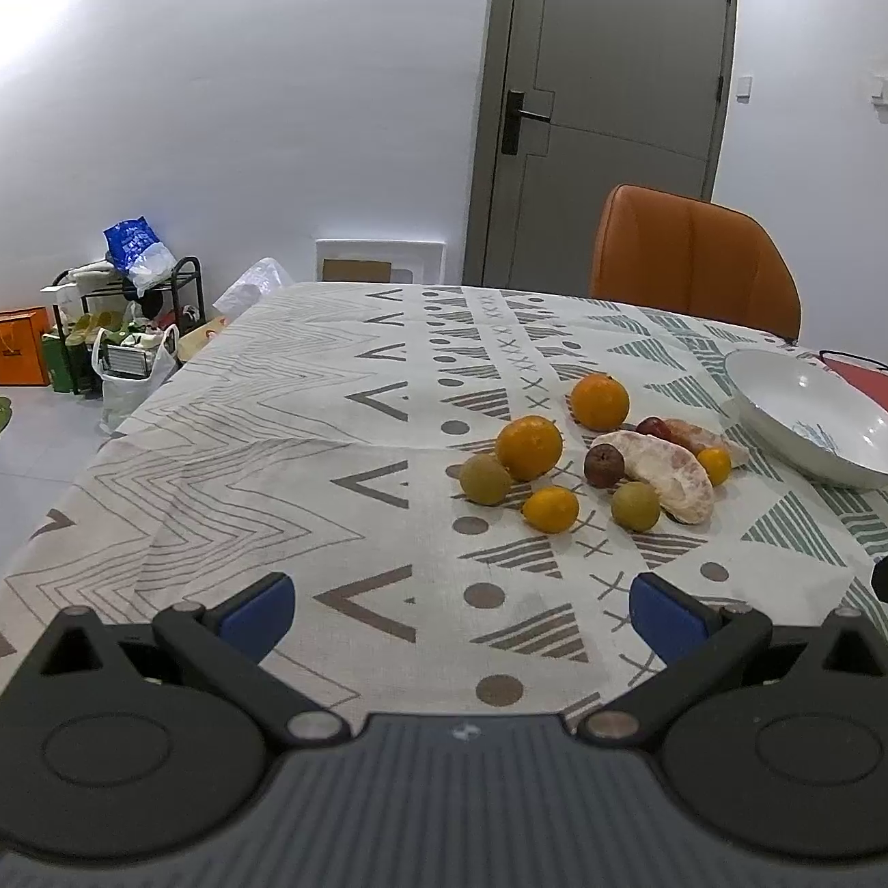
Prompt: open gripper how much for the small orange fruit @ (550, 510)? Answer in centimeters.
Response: 3.0

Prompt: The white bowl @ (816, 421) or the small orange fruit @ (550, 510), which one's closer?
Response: small orange fruit

